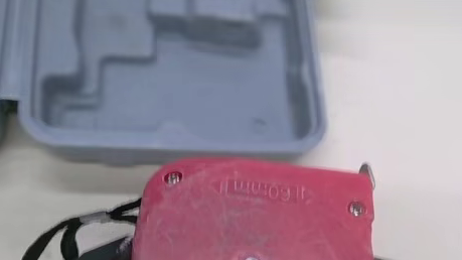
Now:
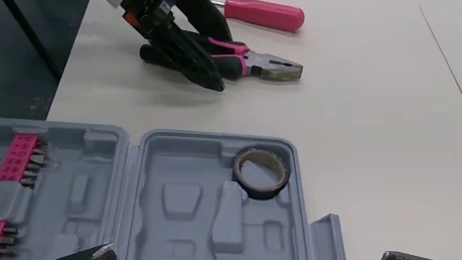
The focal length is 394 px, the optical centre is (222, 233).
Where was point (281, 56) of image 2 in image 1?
out of view
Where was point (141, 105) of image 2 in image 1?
out of view
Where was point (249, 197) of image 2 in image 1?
out of view
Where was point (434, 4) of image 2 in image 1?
out of view
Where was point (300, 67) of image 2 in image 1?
out of view
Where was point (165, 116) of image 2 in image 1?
out of view
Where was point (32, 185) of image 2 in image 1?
out of view
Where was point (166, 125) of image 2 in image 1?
out of view
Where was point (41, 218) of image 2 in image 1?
out of view
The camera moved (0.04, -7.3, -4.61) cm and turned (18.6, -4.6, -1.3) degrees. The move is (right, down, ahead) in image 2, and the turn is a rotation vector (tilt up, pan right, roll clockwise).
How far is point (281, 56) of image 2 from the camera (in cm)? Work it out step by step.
Same point in image 1: out of view, so can't triangulate
Depth ≈ 40.5 cm
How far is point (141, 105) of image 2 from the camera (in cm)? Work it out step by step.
Same point in image 1: out of view, so can't triangulate
Depth ≈ 34.4 cm
